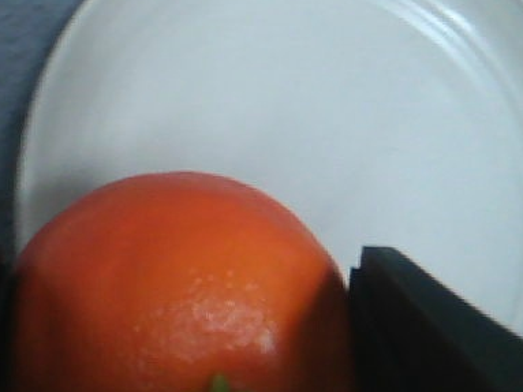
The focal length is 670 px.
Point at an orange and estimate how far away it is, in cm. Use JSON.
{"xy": [182, 366], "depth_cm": 9.3}
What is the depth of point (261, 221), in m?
0.11
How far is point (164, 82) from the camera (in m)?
0.22
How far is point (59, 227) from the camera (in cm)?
11.4
